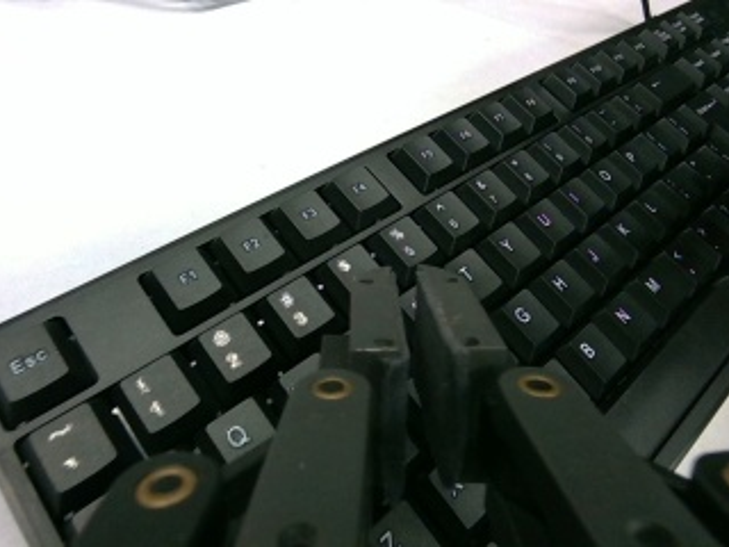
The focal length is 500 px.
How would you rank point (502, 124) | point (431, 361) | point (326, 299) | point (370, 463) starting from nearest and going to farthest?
point (370, 463), point (431, 361), point (326, 299), point (502, 124)

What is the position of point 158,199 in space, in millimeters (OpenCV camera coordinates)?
(-67, -24, 160)

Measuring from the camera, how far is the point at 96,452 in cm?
10.1

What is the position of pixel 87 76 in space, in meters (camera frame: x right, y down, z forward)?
(-0.102, -0.073, 0.182)

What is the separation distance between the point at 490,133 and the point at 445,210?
0.145 ft

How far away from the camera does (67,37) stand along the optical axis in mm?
190

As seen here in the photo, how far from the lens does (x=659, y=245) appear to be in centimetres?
17.1

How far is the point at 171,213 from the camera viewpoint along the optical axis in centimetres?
15.9

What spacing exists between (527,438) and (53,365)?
0.099 m

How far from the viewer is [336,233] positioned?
14.0 cm

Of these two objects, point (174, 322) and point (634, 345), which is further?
point (634, 345)

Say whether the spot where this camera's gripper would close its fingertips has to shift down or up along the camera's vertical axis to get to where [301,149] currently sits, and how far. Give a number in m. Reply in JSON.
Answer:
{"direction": "up", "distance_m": 0.054}

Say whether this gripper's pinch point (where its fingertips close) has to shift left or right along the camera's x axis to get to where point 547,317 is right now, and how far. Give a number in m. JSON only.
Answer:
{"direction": "right", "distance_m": 0.042}

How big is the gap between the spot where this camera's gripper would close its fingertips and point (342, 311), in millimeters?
23

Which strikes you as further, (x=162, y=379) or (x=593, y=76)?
(x=593, y=76)

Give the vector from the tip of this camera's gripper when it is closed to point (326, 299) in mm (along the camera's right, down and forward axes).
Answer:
(-20, -1, 19)

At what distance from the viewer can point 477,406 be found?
76 millimetres

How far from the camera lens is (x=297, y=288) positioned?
0.128 metres

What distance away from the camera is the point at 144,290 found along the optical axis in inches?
4.93

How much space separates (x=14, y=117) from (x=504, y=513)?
0.189m

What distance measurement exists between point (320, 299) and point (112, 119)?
108mm

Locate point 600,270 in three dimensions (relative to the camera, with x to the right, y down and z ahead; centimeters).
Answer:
(7.4, -0.1, 15.4)

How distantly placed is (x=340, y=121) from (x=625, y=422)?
0.469ft

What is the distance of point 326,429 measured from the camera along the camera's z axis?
0.061m

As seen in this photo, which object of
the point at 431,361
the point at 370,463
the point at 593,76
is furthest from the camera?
the point at 593,76

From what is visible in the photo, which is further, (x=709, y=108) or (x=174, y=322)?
(x=709, y=108)

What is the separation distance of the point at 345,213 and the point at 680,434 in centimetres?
11.3
